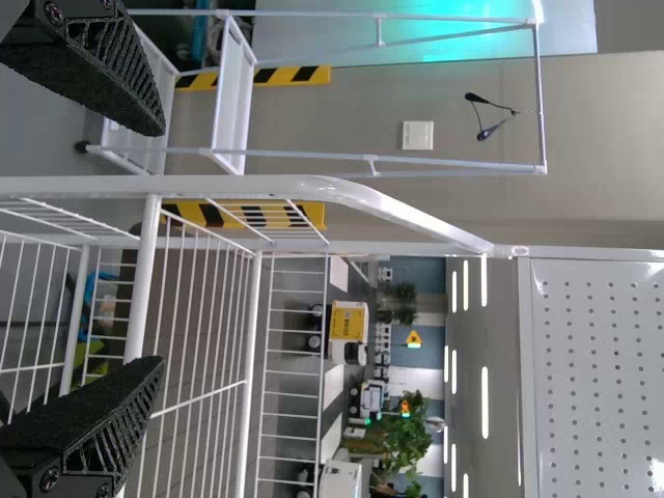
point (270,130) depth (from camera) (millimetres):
1757
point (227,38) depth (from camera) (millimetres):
1492
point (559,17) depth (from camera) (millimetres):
1652
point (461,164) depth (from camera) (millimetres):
1312
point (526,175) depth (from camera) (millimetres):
1516
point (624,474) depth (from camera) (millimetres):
453
